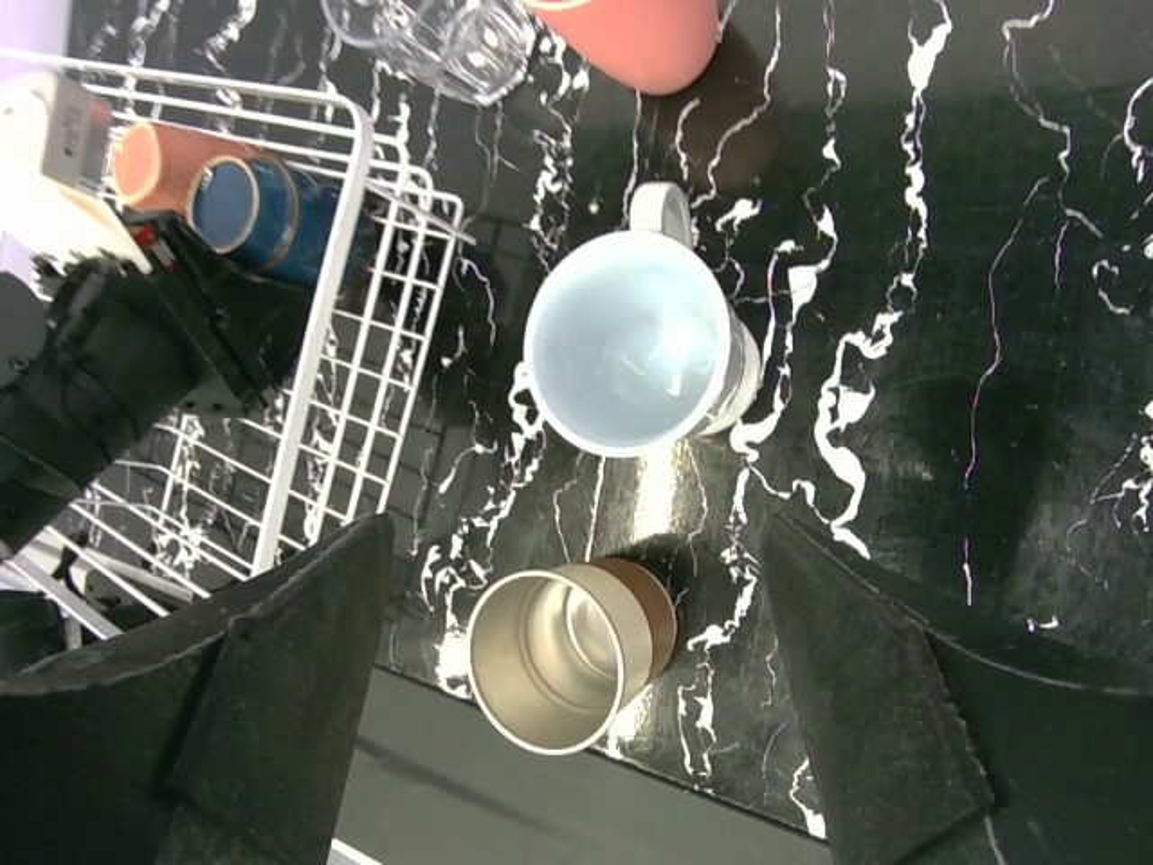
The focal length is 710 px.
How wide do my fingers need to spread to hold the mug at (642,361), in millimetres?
~84mm.
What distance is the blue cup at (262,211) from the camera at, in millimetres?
~357mm.
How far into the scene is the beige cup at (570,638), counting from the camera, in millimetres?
~367mm.
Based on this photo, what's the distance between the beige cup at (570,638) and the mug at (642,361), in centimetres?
~14.8cm.
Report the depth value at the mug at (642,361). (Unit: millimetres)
~336mm.
